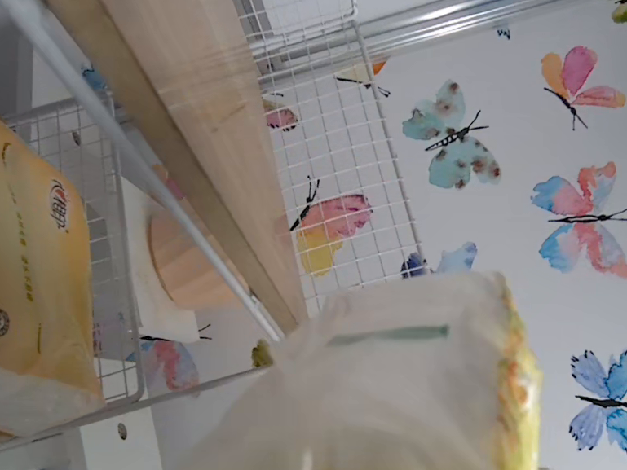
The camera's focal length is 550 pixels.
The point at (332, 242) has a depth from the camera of 29.0 in.
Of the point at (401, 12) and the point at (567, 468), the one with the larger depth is the point at (401, 12).
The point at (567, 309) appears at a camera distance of 25.9 in.
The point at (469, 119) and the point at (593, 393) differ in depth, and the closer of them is the point at (593, 393).
